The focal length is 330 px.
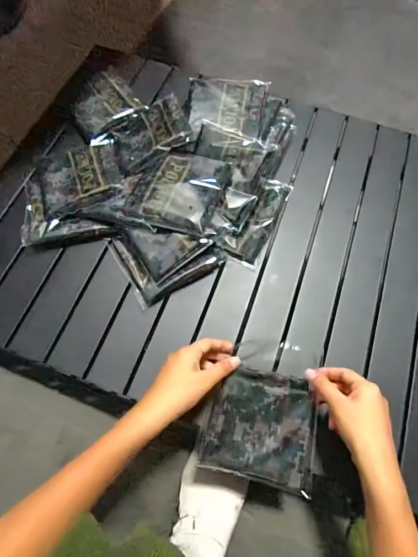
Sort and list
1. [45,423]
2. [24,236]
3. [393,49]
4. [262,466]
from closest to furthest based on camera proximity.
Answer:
[262,466]
[45,423]
[24,236]
[393,49]

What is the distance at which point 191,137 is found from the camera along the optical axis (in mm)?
497

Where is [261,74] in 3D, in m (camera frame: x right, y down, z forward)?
(0.219, -0.859, 1.403)

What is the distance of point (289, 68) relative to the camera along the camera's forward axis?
1.438 meters

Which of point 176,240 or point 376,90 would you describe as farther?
point 376,90

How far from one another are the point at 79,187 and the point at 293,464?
1.563ft

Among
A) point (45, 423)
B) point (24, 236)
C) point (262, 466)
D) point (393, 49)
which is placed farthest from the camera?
point (393, 49)

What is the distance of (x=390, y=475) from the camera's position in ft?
1.054

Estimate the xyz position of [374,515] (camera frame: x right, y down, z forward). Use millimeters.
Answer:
(155, 223, 313)

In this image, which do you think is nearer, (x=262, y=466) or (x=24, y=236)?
(x=262, y=466)

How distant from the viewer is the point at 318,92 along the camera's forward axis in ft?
4.668

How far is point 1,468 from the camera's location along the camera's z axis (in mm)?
429

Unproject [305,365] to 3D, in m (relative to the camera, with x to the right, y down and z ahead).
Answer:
(0.130, 0.117, 0.448)

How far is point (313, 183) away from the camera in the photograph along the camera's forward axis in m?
0.567

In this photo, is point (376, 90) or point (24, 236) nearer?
point (24, 236)

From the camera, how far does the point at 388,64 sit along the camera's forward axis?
140.5 cm

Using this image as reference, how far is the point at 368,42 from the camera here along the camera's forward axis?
1.414m

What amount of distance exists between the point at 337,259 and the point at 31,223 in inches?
18.24

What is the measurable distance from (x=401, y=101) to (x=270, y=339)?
4.816 ft

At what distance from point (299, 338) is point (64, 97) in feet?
1.899

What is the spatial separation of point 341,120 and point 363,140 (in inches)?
2.36

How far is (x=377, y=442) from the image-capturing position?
1.108 ft

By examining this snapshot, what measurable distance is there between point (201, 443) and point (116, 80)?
627 millimetres
